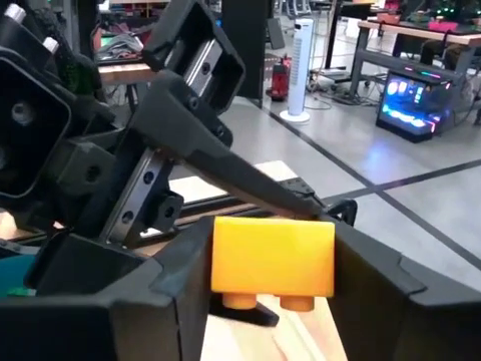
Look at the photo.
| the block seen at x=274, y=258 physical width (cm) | 2.0 |
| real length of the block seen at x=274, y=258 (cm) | 3.4 |
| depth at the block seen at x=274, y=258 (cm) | 8.7 |
